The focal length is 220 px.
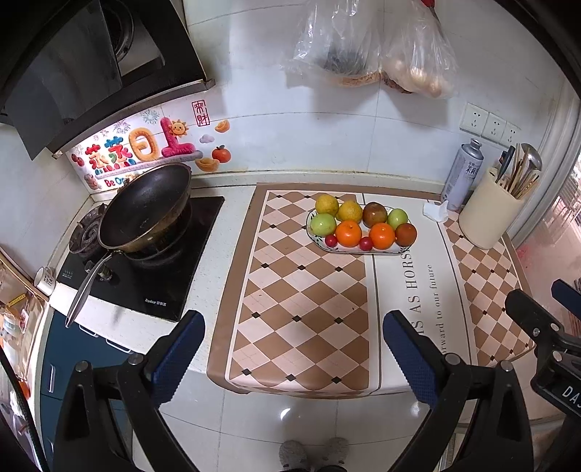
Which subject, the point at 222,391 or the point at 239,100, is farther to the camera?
the point at 222,391

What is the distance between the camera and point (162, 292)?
47.3cm

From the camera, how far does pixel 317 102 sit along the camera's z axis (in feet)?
1.562

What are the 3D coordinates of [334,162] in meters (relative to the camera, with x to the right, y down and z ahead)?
(0.123, -0.253, 0.623)

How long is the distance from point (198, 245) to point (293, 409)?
0.926 m

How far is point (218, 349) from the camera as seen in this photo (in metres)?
0.397

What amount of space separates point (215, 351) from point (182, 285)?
0.184 m

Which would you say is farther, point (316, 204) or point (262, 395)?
point (262, 395)

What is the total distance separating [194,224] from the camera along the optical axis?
23.86 inches

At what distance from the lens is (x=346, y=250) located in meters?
0.509

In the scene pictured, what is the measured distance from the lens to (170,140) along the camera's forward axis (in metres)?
0.573

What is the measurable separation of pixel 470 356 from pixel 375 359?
0.239 metres

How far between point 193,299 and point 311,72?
0.603m

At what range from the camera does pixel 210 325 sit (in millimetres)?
429

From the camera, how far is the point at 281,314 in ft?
1.443

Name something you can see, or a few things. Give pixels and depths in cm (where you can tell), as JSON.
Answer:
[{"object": "cream utensil holder", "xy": [490, 214]}, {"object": "grey spray can", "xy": [463, 174], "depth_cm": 48.4}, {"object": "white oval plate", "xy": [329, 248], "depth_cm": 51.1}, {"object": "black wok", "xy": [145, 211], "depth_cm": 56.3}, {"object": "crumpled tissue", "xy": [436, 211], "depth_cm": 57.3}]

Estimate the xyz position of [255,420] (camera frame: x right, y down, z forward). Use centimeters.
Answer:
(-19.0, 88.1, 86.9)

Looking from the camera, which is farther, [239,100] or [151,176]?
[151,176]
